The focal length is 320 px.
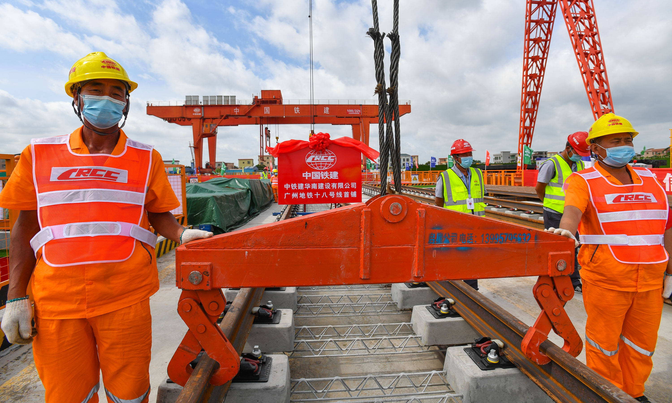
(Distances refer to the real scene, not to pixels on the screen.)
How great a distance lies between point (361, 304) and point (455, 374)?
1758 millimetres

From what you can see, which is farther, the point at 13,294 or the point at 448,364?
the point at 448,364

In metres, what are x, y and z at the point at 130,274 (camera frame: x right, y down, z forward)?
(-1.04, 0.37, 1.61)

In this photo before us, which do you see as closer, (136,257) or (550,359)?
(136,257)

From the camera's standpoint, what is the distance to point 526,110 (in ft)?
115

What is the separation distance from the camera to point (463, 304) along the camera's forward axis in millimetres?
3189

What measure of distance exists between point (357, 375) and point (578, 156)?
12.1 ft

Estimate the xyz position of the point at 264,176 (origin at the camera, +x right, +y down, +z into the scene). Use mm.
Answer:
(-6764, -2389, 30094)

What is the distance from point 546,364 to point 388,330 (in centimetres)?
158

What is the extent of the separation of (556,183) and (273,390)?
4.04 m

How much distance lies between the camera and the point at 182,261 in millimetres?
1674

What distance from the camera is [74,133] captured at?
1.66 meters

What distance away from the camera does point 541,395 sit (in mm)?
2232

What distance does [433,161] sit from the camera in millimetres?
32312

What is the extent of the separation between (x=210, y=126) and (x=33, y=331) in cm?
3319

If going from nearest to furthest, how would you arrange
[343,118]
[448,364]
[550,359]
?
[550,359] < [448,364] < [343,118]

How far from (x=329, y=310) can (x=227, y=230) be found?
6.16m

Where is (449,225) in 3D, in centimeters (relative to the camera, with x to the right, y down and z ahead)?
(64, 14, 179)

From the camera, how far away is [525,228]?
1868mm

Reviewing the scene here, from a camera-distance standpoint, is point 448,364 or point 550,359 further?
point 448,364

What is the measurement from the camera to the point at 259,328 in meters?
2.90

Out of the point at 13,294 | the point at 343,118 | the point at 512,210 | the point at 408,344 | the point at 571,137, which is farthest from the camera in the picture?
the point at 343,118

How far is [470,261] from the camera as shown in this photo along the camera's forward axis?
1.83m
